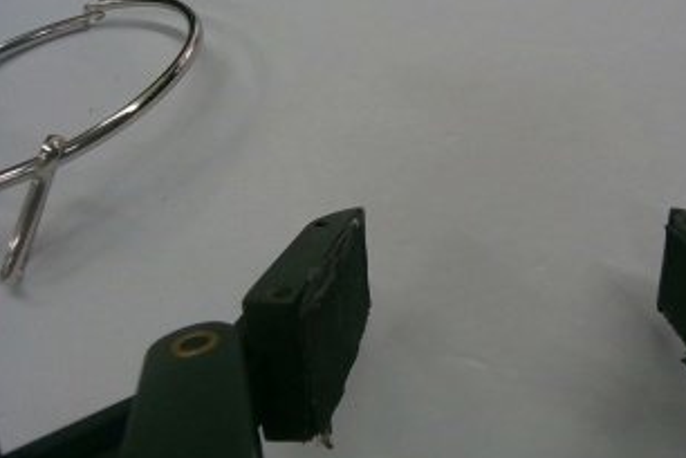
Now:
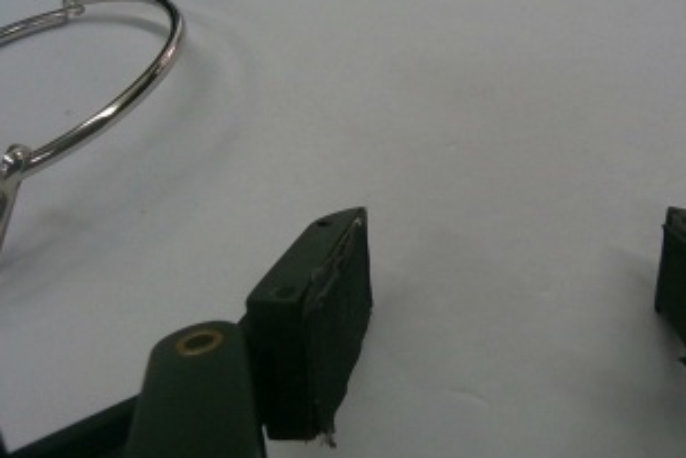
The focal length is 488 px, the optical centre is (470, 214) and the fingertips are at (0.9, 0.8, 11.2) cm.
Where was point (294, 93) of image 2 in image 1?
[303, 90]
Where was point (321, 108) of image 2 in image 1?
[328, 104]
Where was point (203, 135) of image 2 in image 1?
[219, 129]
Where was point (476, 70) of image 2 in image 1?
[472, 70]
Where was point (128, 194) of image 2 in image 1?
[151, 183]
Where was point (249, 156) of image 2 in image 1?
[263, 148]
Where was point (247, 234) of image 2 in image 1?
[261, 220]
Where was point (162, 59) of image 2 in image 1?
[180, 60]
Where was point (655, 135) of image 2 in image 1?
[647, 138]
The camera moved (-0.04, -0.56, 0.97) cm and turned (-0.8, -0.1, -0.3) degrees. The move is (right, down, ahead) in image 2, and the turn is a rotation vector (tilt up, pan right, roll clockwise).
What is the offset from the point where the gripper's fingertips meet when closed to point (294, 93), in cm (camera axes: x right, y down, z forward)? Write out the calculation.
Match in image 1: (303, 90)
Lens distortion: small
Without the rotation = (303, 90) rotated by (0.8, 0.1, 0.3) degrees = (304, 82)
Shift in y = 82 − 93 = -11 px
Pixels from centre = 82 − 214 = -132 px
Depth = (focal length × move down − pixels from centre × move ahead) ÷ shift = (488 × (-0.56) − (-132) × 0.97) ÷ (-11) = (-273.28 − (-128.04)) ÷ (-11) = -145.24 ÷ (-11) = 13.2 cm
Right of the camera = (x − centre x) × depth ÷ focal length = (294 − 470) × 13.2 ÷ 488 = -4.8 cm
Down from the camera = (y − centre y) × depth ÷ focal length = (93 − 214) × 13.2 ÷ 488 = -3.3 cm
From the fingertips = (right, down, depth) − fingertips = (-4.8, -3.3, 13.2) − (0.9, 0.8, 11.2) = (-5.7, -4.1, 2.0) cm
Would closing now pinch that exact spot? no
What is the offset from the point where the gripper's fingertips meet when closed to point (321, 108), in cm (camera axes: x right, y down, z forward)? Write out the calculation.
Match in image 1: (328, 104)
Lens distortion: small
Without the rotation = (328, 104) rotated by (0.8, 0.1, 0.3) degrees = (329, 96)
Shift in y = 96 − 108 = -12 px
Pixels from centre = 96 − 214 = -118 px
Depth = (focal length × move down − pixels from centre × move ahead) ÷ shift = (488 × (-0.56) − (-118) × 0.97) ÷ (-12) = (-273.28 − (-114.46)) ÷ (-12) = -158.82 ÷ (-12) = 13.2 cm
Right of the camera = (x − centre x) × depth ÷ focal length = (321 − 470) × 13.2 ÷ 488 = -4.0 cm
Down from the camera = (y − centre y) × depth ÷ focal length = (108 − 214) × 13.2 ÷ 488 = -2.9 cm
From the fingertips = (right, down, depth) − fingertips = (-4.0, -2.9, 13.2) − (0.9, 0.8, 11.2) = (-4.9, -3.7, 2.0) cm
Would closing now pinch that exact spot? no
